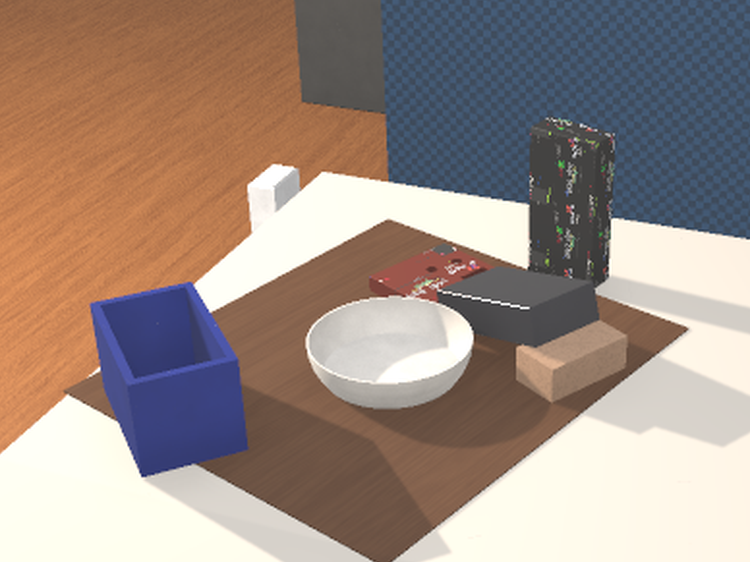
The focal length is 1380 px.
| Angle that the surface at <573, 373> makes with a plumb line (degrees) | 1° |
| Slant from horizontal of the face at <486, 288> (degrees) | 17° |
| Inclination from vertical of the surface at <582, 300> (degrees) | 17° |
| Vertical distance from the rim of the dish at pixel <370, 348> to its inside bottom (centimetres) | 2.8 centimeters |
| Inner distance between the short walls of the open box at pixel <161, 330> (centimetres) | 11.1 centimeters |
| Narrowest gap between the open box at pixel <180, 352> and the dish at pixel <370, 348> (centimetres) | 6.9 centimeters |
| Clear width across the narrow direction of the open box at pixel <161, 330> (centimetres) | 6.5 centimeters |
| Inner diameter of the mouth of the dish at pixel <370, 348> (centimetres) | 12.7 centimeters |
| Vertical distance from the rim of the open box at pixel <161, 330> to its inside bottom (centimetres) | 7.1 centimeters |
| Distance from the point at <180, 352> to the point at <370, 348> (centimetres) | 15.0 centimeters |
